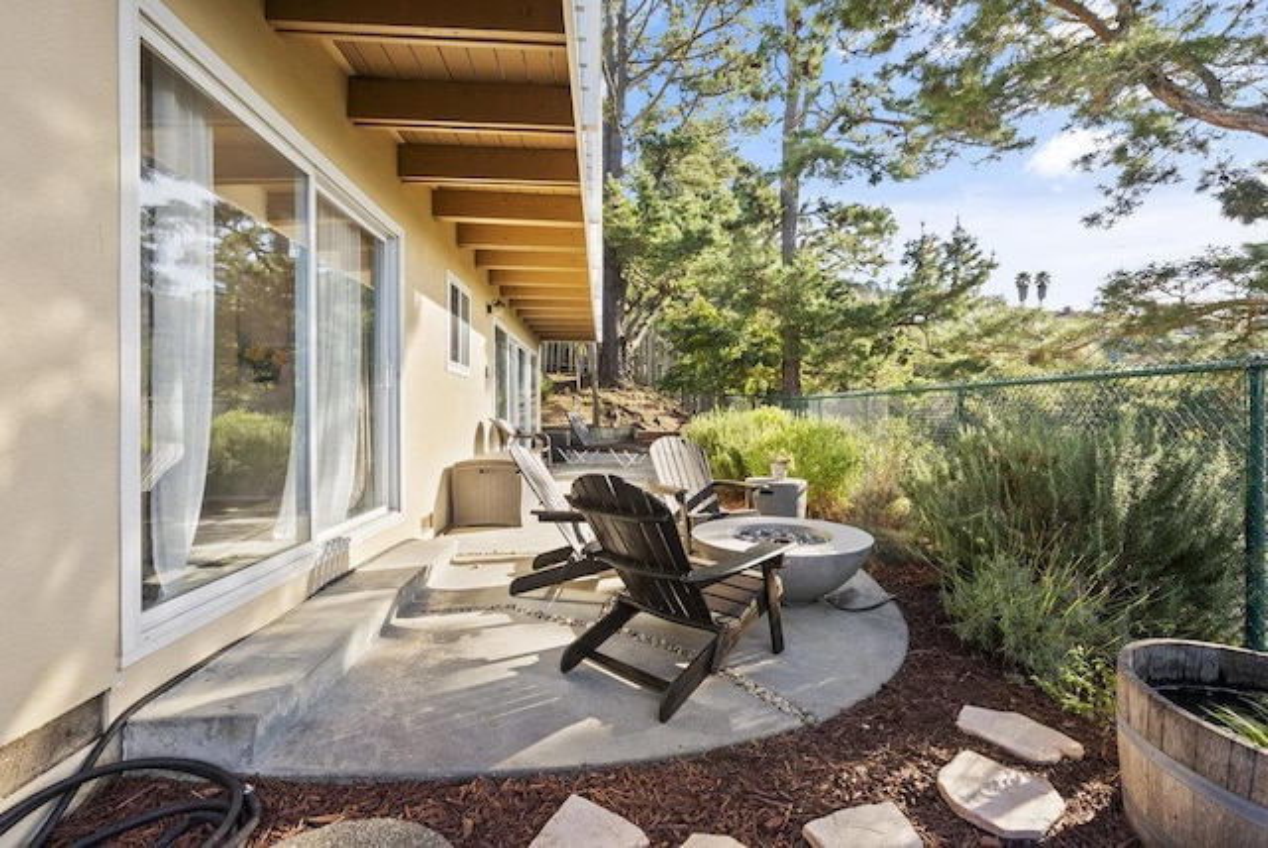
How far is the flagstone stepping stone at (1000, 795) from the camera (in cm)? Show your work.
Opposite edges: (936, 774), (1058, 821)
Real span ~ 36.7 cm
Apparent span = sqrt((1058 - 936)**2 + (821 - 774)**2) = 131 px
Focal length ~ 640 px
Depth = focal length * real span / apparent span = 640 * 36.7 / 131 = 179.3 cm
